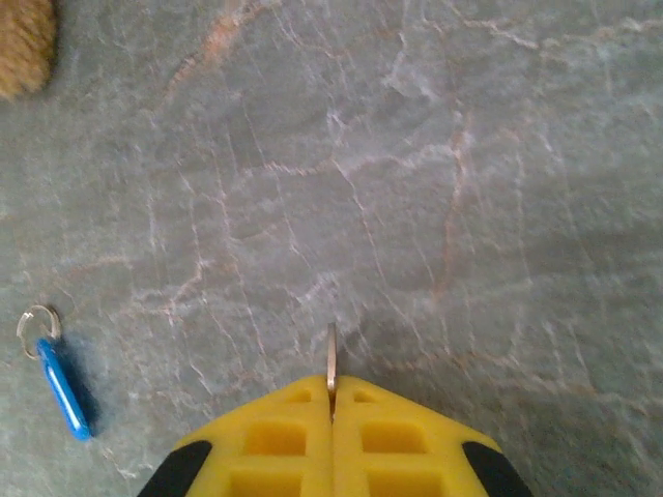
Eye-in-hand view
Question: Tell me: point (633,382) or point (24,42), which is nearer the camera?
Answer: point (633,382)

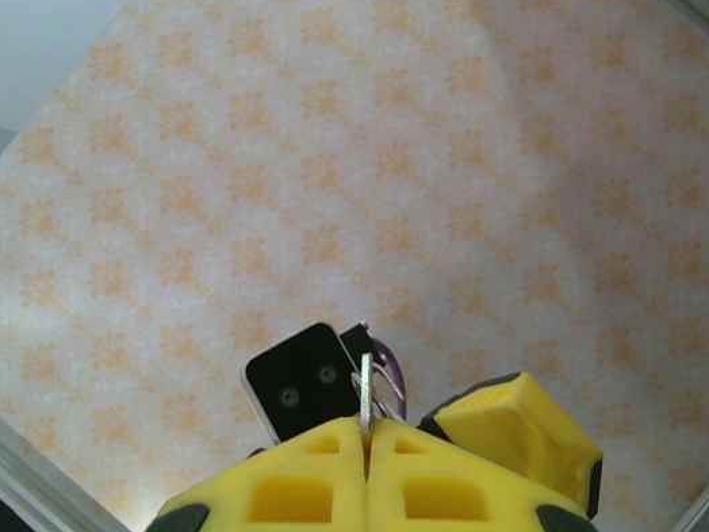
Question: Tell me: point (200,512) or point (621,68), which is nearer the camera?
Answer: point (200,512)

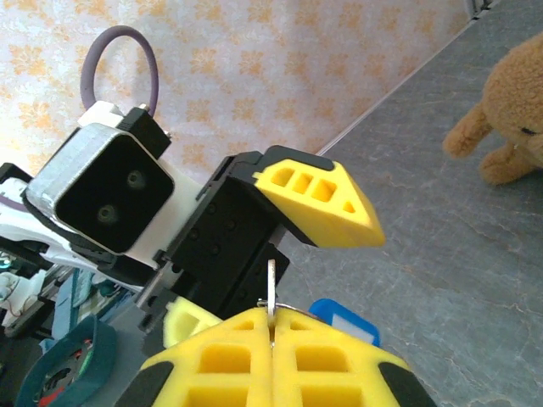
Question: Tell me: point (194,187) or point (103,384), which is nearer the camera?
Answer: point (194,187)

